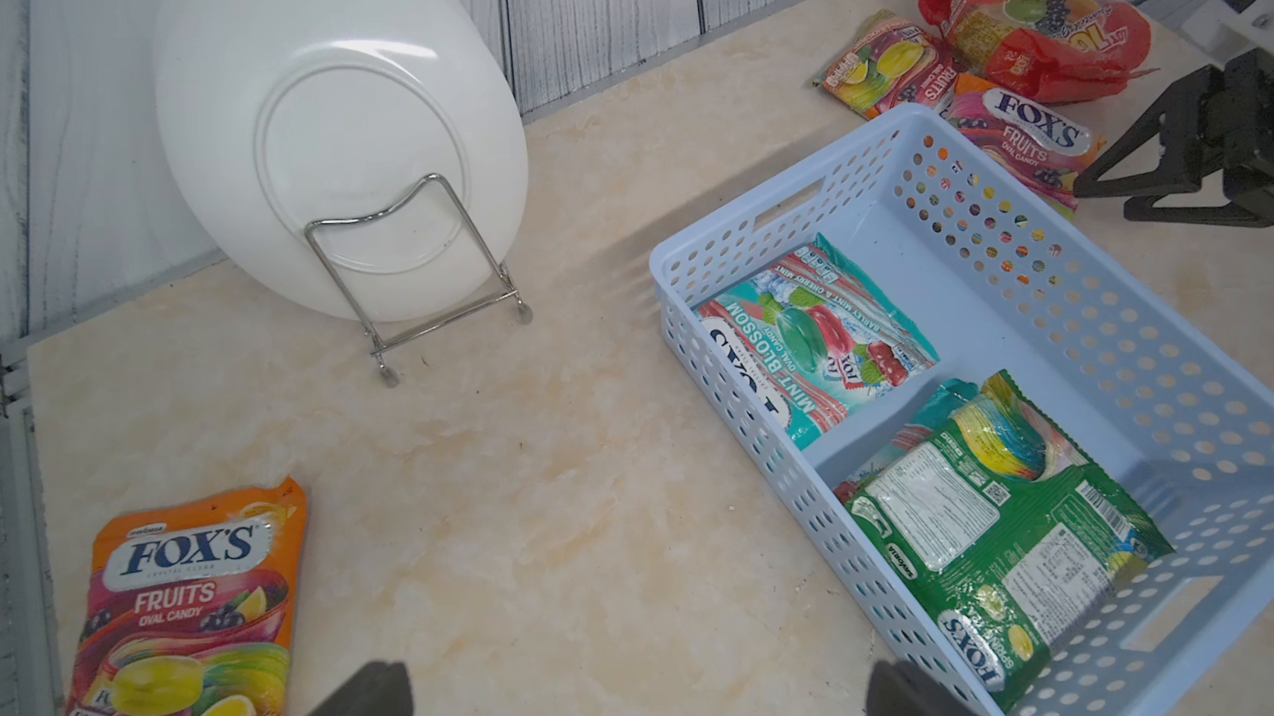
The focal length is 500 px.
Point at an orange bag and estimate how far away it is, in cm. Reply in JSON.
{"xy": [185, 631], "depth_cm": 29.8}
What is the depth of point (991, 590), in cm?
27.9
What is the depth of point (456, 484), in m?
0.353
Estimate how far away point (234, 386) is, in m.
0.386
